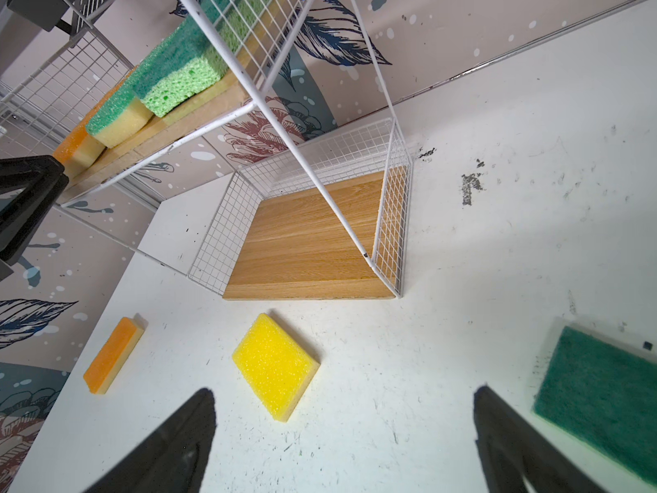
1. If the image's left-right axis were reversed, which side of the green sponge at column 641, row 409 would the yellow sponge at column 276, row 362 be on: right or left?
right
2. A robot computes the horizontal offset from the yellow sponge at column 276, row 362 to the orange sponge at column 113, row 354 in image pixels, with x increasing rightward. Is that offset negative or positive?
negative
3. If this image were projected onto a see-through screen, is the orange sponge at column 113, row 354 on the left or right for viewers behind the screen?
right
